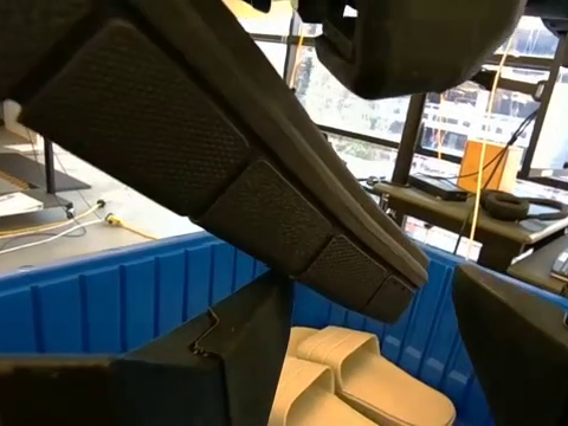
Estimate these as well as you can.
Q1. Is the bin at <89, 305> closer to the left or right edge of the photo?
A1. Left.

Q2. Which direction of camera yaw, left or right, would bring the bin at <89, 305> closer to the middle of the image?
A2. Left.

